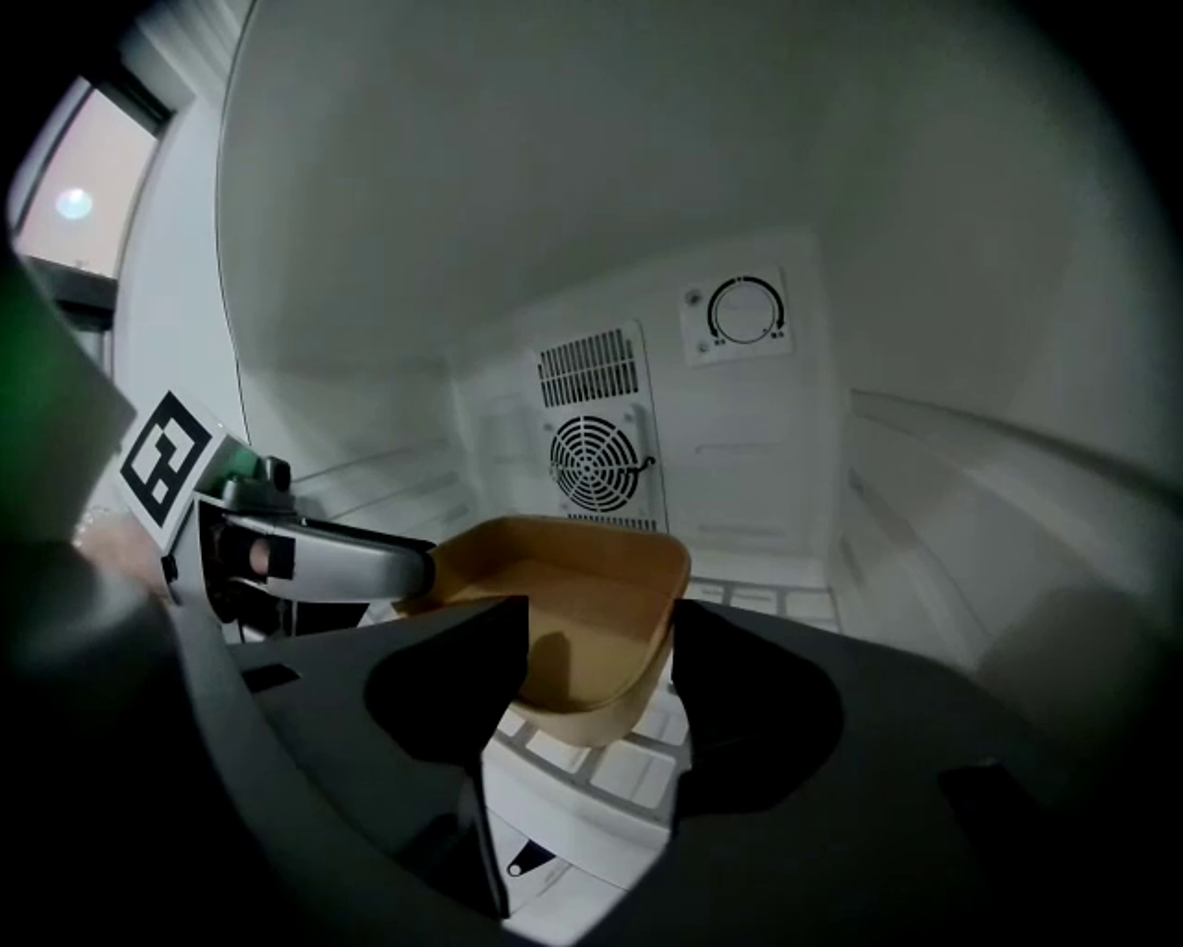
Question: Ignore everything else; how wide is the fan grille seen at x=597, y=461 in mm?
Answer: 80 mm

